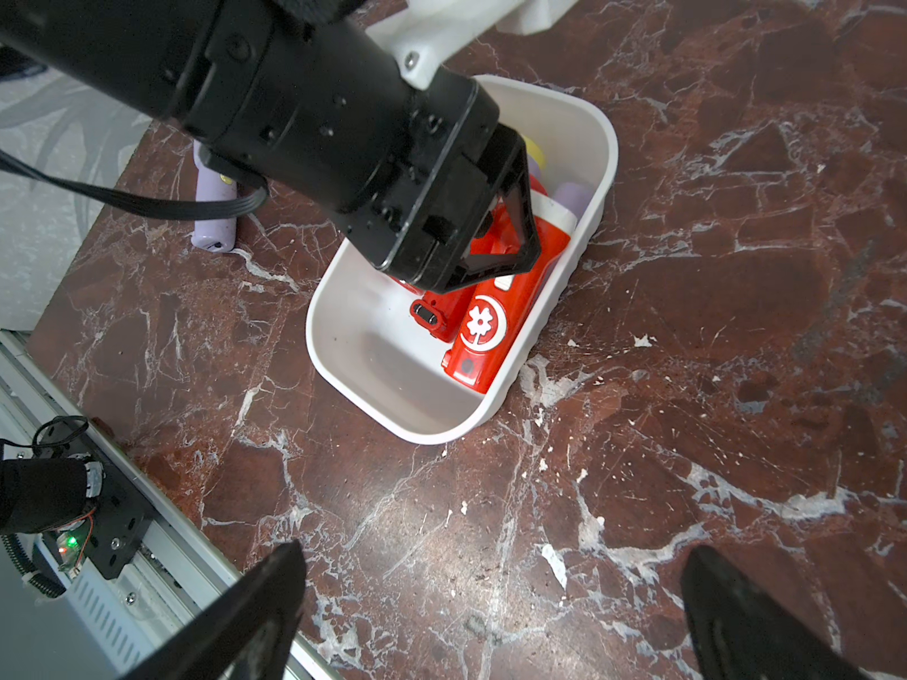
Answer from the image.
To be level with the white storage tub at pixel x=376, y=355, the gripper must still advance two hundred thirty-three millimetres.
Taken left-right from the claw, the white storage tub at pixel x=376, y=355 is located one hundred three millimetres to the left.
